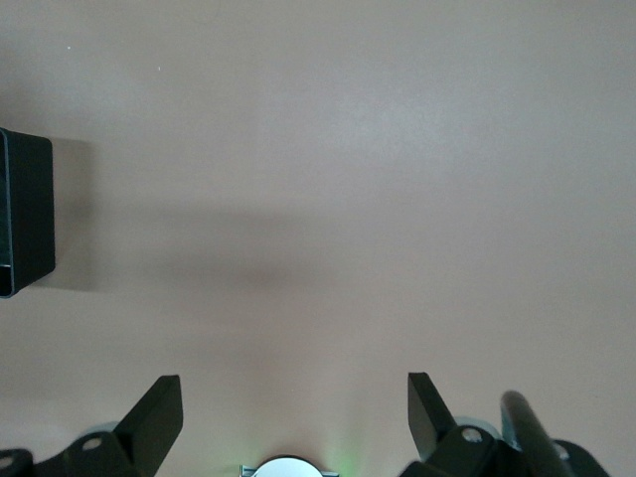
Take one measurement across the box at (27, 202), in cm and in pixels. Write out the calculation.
Actual size: about 22.6 cm
Edges: (27, 134), (27, 285)
Apparent size = 285 - 134 = 151 px
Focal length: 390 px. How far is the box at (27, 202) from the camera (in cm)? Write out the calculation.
Distance = focal length * actual size / apparent size = 390 * 22.6 / 151 = 58.4 cm
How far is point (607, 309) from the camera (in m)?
0.656
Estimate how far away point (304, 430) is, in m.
0.715
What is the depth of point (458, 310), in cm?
66.1
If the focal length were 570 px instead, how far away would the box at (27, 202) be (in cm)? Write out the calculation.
Distance = focal length * actual size / apparent size = 570 * 22.6 / 151 = 85.3 cm
